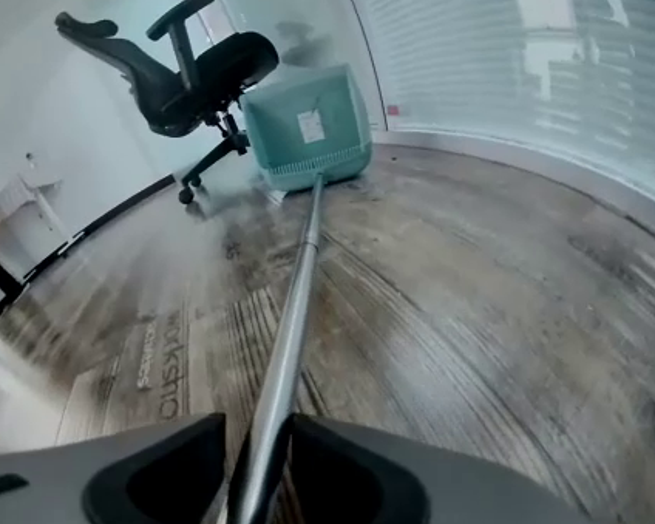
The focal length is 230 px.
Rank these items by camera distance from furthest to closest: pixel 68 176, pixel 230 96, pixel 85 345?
1. pixel 68 176
2. pixel 230 96
3. pixel 85 345

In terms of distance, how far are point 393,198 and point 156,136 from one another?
2567 mm

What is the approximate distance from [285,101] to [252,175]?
0.450 metres

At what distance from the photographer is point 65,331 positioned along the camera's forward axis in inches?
10.84

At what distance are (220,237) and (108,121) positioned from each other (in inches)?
99.63

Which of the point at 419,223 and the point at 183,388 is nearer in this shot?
the point at 183,388

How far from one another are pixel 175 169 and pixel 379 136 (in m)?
2.236

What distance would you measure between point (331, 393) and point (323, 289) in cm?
10.9

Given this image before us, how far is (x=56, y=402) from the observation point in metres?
0.137

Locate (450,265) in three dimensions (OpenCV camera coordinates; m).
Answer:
(0.122, 0.000, 0.232)

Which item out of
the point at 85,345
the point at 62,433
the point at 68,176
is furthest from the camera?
the point at 68,176

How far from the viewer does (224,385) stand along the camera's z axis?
15.8cm

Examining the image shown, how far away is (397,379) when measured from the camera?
14.7cm

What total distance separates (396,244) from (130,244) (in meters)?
0.825

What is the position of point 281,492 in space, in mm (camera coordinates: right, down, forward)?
(-19, 140, 100)

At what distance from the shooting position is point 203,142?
6.982 ft

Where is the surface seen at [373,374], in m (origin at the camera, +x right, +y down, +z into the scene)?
(0.034, 0.076, 0.153)

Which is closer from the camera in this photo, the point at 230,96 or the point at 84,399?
the point at 84,399

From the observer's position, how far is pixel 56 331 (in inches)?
11.30

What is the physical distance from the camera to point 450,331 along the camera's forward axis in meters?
0.171

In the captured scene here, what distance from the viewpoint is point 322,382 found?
0.152 m

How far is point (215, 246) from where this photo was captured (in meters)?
0.389
